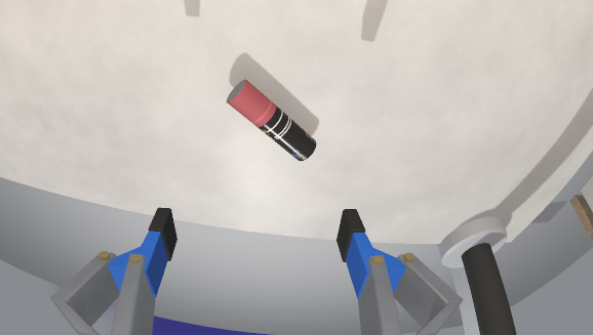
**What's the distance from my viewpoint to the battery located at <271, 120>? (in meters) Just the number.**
0.177

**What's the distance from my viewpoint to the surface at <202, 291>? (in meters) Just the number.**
2.543

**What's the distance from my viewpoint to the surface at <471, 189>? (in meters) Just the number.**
0.256

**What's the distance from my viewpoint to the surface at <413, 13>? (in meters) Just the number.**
0.144

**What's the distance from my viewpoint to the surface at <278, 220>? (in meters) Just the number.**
0.283

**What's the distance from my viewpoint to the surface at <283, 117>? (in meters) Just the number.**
0.182

